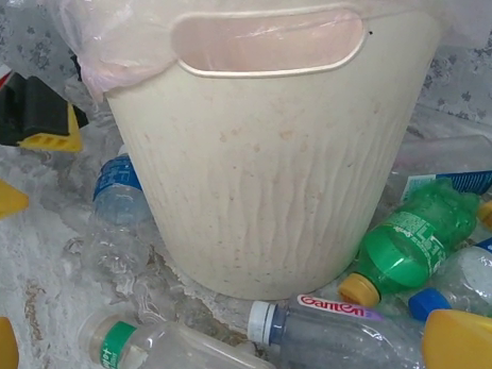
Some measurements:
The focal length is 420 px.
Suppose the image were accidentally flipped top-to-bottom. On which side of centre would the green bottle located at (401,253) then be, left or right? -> right
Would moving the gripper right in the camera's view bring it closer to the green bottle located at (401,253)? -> yes
